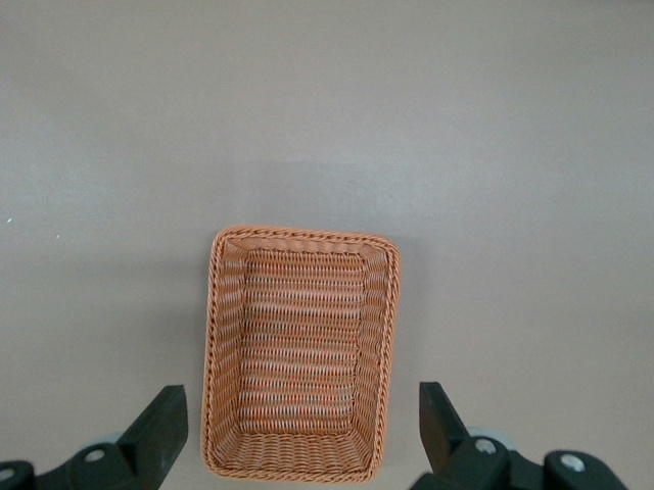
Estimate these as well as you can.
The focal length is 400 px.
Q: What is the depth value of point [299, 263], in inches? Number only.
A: 22.3
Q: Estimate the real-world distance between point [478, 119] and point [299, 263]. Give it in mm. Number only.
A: 328
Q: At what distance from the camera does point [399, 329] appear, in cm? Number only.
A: 58.0
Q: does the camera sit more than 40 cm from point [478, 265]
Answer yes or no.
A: Yes.
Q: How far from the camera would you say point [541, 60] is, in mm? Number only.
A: 559
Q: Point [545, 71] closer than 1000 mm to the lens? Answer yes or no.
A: Yes.
